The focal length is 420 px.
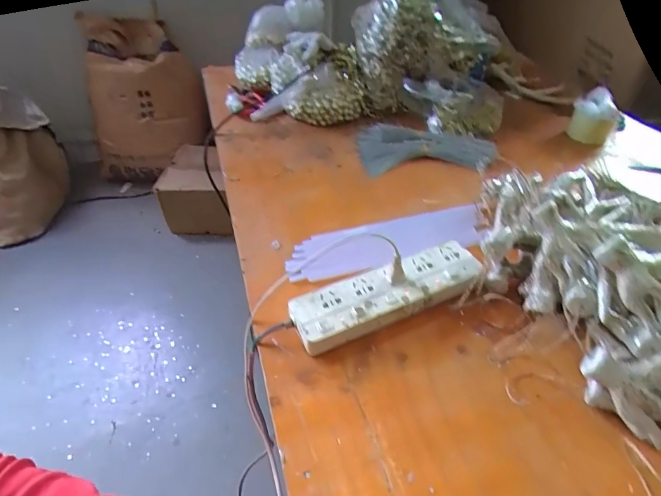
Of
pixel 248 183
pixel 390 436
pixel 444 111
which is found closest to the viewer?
pixel 390 436

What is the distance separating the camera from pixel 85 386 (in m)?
1.13

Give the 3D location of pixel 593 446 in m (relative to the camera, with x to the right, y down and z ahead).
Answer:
(0.253, 0.192, 0.402)

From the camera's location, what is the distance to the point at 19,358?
1216 millimetres

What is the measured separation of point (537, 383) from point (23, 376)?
1342 millimetres

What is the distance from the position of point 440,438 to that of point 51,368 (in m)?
1.21

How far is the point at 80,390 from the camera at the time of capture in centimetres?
112.8

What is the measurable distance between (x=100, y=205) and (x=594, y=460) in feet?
6.01

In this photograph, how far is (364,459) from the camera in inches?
15.55

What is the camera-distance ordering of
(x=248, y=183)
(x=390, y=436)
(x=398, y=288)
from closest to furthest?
(x=390, y=436) → (x=398, y=288) → (x=248, y=183)

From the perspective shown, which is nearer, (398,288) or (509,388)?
(509,388)

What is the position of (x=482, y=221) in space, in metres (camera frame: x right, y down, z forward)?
(0.244, -0.043, 0.668)

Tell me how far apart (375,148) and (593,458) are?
0.60 meters

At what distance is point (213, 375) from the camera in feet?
3.68

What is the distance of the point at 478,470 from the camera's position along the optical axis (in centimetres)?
39.3

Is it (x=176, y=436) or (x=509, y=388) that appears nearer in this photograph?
(x=509, y=388)

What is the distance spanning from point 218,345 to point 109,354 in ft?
1.05

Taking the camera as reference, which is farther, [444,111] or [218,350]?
[218,350]

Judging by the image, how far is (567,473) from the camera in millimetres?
392

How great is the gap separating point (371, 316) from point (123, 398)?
90.7 centimetres

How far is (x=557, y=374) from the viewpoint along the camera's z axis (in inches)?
17.76

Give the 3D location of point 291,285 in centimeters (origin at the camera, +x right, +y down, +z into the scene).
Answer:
(-5.3, 5.1, 56.7)

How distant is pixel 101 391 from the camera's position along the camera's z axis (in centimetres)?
111.0
